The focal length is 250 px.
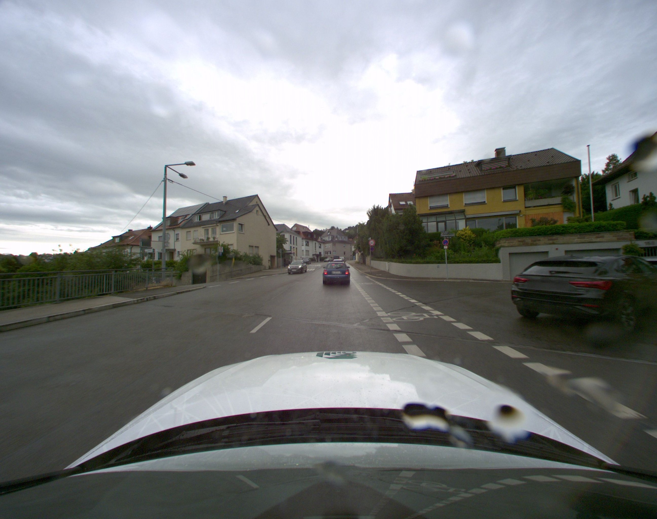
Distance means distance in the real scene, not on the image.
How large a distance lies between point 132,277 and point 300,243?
56091 mm

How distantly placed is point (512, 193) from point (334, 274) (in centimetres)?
2030

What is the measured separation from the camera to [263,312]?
735cm

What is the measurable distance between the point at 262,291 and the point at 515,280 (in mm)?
10660

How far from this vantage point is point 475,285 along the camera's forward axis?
1368cm

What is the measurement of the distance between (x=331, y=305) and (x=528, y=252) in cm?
1715

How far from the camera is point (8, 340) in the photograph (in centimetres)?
541

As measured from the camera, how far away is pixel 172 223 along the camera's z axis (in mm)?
42955

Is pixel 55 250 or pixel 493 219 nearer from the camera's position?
pixel 55 250

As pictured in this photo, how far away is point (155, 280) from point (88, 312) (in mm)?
6766

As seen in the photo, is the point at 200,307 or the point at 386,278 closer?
the point at 200,307

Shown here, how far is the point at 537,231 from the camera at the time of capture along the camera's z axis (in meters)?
17.5

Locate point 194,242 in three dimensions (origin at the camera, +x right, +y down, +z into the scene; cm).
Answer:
(-2090, -236, 3695)

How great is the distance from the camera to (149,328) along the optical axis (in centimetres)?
614

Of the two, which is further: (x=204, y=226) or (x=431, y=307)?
(x=204, y=226)

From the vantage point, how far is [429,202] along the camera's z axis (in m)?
25.9

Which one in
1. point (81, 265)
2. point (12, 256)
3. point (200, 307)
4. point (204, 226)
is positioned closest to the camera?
point (200, 307)

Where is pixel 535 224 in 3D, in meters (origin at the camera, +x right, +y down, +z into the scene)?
(15.89, -2.59, 19.26)

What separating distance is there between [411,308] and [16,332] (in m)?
10.7

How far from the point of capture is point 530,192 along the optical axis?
22.3 metres

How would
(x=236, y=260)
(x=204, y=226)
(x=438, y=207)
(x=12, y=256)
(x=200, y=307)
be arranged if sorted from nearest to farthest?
(x=200, y=307), (x=12, y=256), (x=438, y=207), (x=236, y=260), (x=204, y=226)

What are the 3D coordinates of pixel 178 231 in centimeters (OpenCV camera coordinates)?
(-2542, -425, 4037)

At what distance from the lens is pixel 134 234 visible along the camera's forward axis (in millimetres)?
50678
